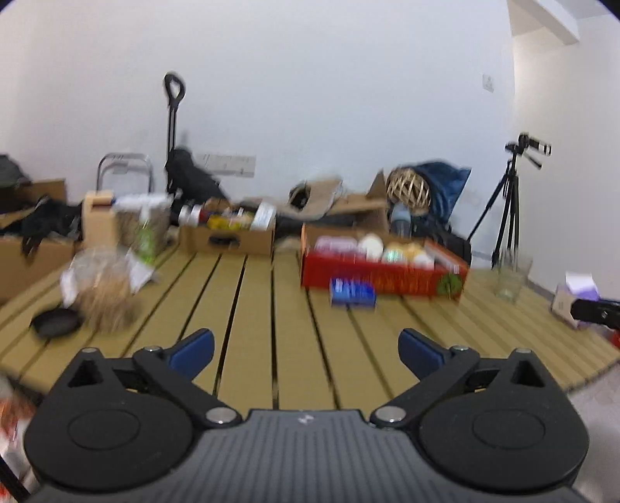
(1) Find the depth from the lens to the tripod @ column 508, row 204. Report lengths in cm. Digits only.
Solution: 107.0
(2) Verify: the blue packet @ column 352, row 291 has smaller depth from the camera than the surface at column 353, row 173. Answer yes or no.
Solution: yes
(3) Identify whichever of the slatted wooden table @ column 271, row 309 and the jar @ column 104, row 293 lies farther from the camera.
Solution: slatted wooden table
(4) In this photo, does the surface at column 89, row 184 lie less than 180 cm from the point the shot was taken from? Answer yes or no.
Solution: yes
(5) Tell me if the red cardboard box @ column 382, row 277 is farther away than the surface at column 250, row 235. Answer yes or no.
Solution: no
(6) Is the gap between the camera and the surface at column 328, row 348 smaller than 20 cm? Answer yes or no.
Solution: no
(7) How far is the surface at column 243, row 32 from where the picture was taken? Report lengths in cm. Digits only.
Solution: 95.8
